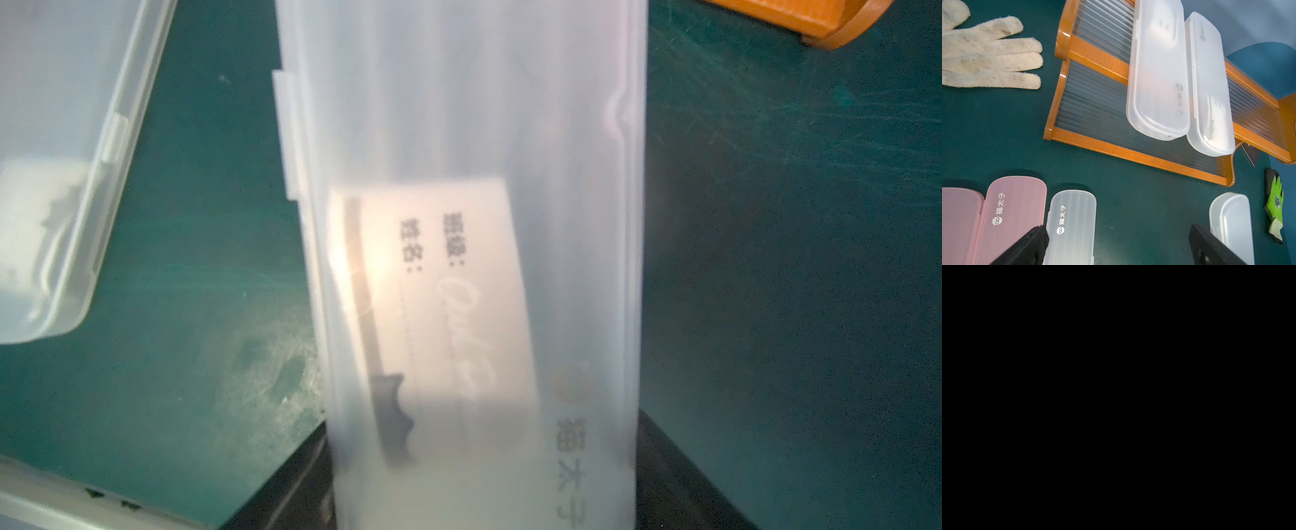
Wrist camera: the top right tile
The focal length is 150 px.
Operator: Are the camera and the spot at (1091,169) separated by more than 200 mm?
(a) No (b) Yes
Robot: (b) Yes
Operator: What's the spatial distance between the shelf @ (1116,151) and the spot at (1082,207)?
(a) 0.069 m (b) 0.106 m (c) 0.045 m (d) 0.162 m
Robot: (b) 0.106 m
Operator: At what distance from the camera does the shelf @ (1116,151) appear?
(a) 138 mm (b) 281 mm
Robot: (b) 281 mm
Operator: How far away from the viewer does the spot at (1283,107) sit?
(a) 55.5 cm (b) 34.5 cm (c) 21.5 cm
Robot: (b) 34.5 cm
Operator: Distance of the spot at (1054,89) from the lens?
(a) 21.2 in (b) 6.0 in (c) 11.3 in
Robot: (c) 11.3 in
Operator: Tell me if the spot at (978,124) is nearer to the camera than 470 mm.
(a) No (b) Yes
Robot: (b) Yes
